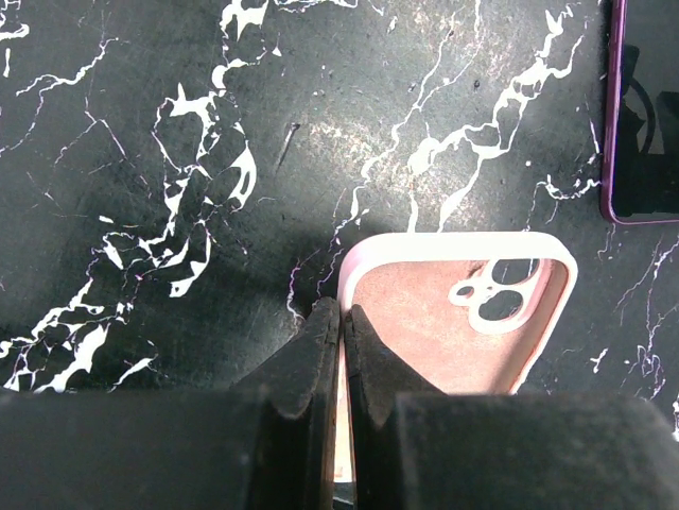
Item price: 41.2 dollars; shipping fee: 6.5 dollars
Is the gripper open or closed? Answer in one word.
Closed
From where the camera is, is the black marbled tabletop at <66, 159> the more distant one compared to the pink phone case at <448, 319>?
yes
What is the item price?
The item price is 41.2 dollars.
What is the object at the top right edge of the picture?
A phone with a purple edge
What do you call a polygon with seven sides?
A heptagon
How far from the pink phone case at <448, 319> is the black marbled tabletop at <66, 159>?
around 17.7 centimeters
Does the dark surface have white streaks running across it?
Yes, white vein-like streaks run across the dark surface.
